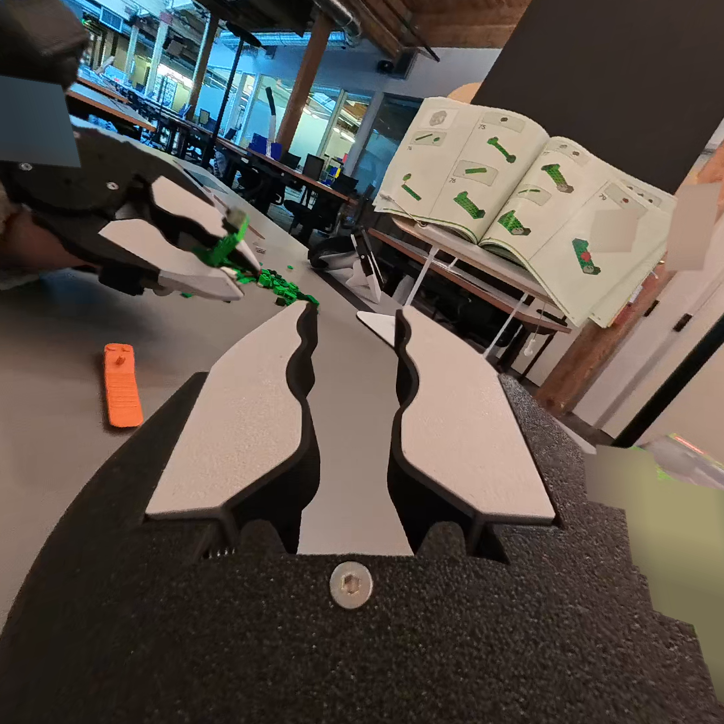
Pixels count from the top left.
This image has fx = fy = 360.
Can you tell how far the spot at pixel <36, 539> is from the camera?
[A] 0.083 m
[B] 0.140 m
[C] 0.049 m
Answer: B
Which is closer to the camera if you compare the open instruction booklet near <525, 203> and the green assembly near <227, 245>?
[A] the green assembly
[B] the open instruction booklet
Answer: A
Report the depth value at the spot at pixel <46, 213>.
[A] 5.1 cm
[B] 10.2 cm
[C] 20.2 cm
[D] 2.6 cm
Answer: C
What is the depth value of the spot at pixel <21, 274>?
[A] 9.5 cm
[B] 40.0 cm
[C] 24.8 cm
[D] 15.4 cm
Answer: C
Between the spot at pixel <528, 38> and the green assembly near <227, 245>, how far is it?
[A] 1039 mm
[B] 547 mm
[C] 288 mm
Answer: B
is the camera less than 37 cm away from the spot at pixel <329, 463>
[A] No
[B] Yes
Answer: B
